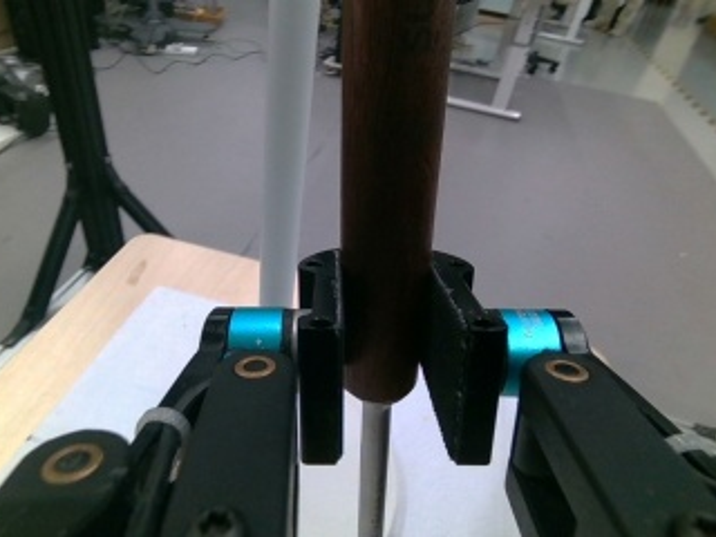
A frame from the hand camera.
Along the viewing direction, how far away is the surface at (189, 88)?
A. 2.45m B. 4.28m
A
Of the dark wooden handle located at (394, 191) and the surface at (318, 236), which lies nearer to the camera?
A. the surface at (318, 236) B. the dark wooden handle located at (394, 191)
B
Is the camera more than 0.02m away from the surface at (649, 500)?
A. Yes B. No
A
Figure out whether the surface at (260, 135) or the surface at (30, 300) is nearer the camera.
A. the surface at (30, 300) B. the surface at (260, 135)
A
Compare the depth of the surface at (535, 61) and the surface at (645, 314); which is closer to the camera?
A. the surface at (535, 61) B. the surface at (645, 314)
B
